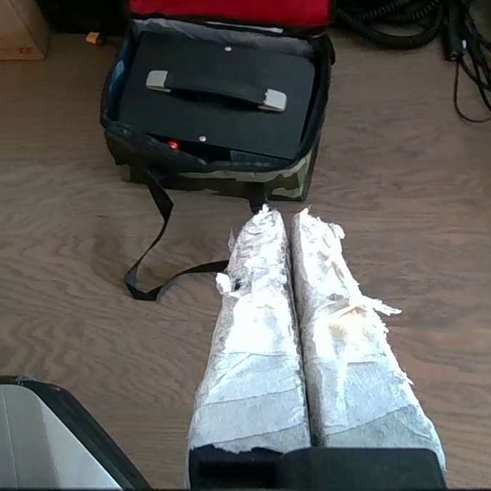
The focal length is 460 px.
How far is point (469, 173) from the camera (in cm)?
75.3
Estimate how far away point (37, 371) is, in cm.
67.9
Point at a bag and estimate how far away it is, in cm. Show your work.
Pixel: (207, 119)
Edges: (108, 147), (317, 147)
Size in pixels = 317 - 108 = 209 px
True size: about 28.6 cm
Depth = focal length * true size / size in pixels = 460 * 28.6 / 209 = 62.9 cm
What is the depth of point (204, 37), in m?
0.677
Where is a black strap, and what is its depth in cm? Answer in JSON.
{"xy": [255, 188], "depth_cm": 65.0}
